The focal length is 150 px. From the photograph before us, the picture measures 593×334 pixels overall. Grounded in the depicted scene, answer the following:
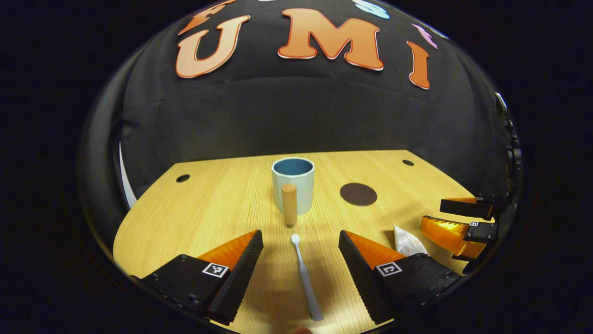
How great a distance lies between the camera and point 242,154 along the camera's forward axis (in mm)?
543

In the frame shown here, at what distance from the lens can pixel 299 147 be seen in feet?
1.801

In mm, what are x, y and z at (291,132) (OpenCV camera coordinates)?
(-17, -146, 510)

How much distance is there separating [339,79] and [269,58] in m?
0.241

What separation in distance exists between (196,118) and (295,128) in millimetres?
378

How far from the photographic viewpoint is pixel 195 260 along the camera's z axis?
0.198 feet

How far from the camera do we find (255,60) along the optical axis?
33.5cm

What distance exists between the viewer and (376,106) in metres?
0.455

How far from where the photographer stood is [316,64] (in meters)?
0.360

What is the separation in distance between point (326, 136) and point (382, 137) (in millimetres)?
261

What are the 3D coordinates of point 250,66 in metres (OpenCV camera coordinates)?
(-0.145, -0.371, 0.347)

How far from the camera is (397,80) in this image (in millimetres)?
376

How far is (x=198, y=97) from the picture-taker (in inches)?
15.10

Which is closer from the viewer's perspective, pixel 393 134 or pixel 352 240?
pixel 352 240

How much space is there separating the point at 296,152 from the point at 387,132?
0.406 meters

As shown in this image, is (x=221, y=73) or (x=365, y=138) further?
(x=365, y=138)

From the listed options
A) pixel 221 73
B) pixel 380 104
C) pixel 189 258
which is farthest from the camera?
pixel 380 104
